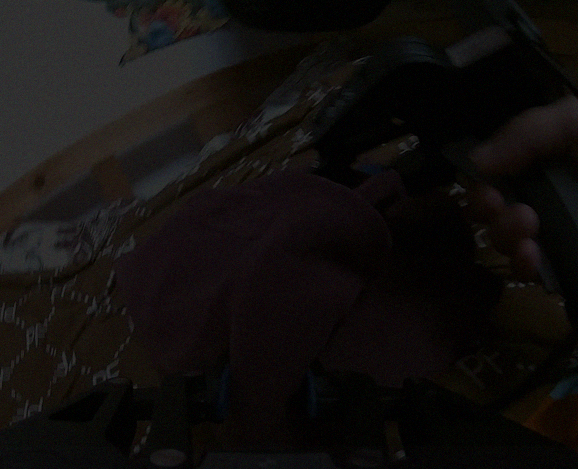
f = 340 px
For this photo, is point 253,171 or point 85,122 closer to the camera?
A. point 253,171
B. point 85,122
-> A.
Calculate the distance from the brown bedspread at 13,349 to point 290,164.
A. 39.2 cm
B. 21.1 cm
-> A.
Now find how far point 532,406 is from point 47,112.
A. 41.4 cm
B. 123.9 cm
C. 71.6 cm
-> C.
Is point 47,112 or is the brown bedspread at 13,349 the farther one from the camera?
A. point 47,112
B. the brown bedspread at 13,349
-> A.
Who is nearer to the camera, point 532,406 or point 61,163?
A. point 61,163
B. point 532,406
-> B.
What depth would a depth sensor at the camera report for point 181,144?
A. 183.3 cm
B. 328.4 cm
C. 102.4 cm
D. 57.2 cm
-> D.
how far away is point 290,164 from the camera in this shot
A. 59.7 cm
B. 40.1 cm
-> B.
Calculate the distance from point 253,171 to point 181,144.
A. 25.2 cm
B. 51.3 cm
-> A.
